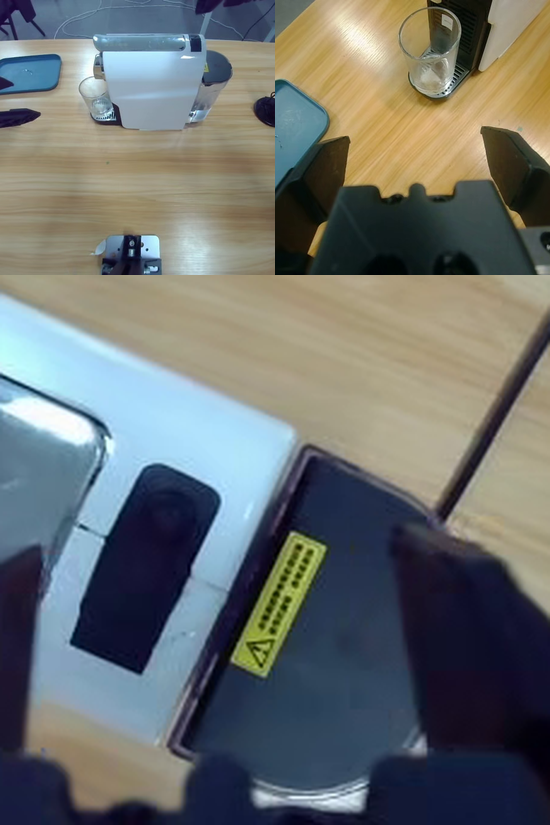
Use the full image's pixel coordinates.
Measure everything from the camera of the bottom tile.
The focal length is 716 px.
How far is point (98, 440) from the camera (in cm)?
16.9
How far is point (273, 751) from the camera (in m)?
0.219
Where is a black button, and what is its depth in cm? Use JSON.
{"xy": [143, 562], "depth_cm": 16.7}
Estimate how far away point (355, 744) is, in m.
0.219
